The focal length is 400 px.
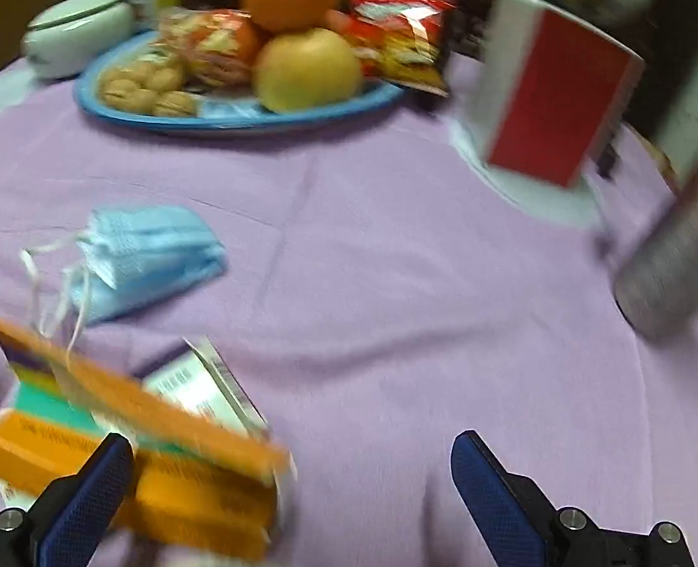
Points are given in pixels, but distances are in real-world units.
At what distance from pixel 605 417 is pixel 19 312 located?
1.028ft

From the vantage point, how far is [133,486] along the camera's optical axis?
96 mm

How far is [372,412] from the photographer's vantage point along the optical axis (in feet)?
0.510

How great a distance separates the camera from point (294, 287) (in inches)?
7.37

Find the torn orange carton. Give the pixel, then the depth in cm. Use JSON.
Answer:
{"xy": [143, 457], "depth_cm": 10.3}

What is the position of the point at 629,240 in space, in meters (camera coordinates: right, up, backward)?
(0.244, 0.044, -0.280)

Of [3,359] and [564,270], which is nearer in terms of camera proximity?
[3,359]

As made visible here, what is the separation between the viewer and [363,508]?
13.1 centimetres

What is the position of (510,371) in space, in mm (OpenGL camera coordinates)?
(80, -41, -179)

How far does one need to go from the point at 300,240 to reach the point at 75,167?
0.176m

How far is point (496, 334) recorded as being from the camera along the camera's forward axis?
192 millimetres

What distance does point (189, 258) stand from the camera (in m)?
0.167

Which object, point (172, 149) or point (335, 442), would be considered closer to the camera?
point (335, 442)

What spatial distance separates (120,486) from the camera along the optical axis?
8.6cm

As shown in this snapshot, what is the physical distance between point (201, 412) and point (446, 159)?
24.5cm

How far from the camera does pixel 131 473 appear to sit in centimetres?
9.5

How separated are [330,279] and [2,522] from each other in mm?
167

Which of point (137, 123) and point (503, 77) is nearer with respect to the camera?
point (137, 123)
